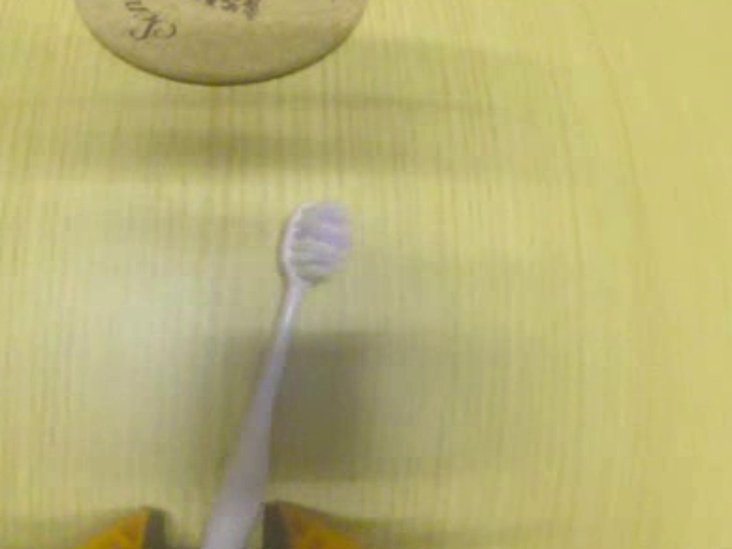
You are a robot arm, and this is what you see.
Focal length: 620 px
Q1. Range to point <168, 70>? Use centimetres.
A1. The camera is 13.8 cm from point <168, 70>.

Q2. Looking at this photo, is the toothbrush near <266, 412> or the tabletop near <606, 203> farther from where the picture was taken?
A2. The tabletop sits farther back.

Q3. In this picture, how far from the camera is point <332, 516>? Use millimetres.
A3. 131 mm, roughly.

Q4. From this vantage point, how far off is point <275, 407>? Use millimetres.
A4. The depth is 132 mm.

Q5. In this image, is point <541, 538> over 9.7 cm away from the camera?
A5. yes

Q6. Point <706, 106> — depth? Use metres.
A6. It's about 0.184 m away.

